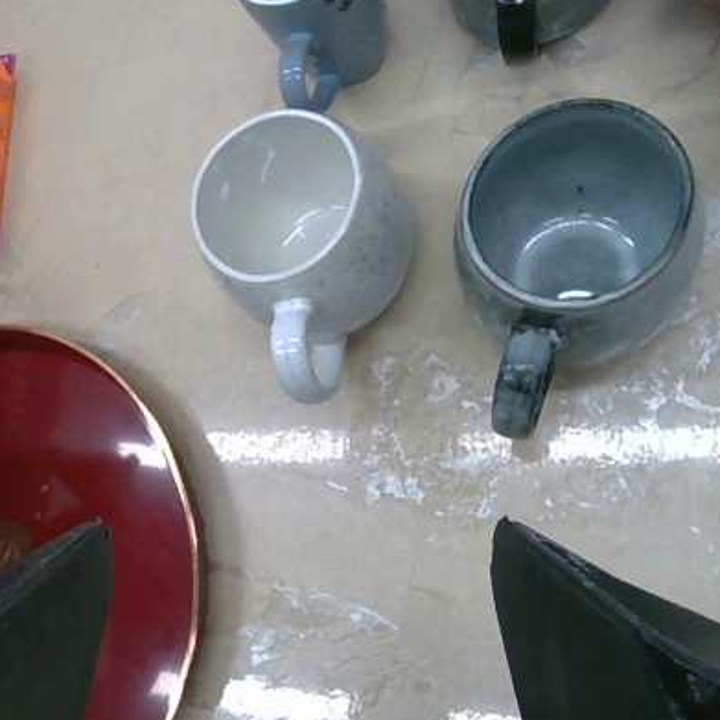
Would moving the gripper leftward in the image take it from the dark mug at (518, 24) toward the white mug at (301, 212)?
Yes
Scanning this photo from bottom to top, which of the grey cup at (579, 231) or the grey-blue mug at (334, 37) do you reach last?
The grey-blue mug
If a finger tracing straight across the picture must touch the white mug at (301, 212) before the grey cup, does it start from the left or right?
Left
If I stand where the camera is, which way do I move my hand to go from the grey-blue mug at (334, 37) to the dark mug at (518, 24), left or right?
Right
If the gripper is at the image centre, which way, left or right, must it move in the image to reach the grey cup?
Right
